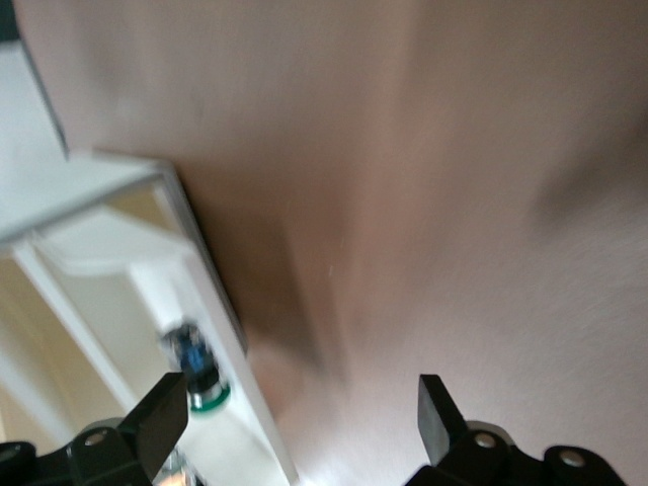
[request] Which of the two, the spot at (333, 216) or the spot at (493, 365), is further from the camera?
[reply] spot at (333, 216)
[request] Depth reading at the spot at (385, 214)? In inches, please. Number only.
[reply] 9.1
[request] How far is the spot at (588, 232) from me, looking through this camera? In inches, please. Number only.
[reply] 6.1
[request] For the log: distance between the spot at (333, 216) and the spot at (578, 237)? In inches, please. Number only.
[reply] 5.8
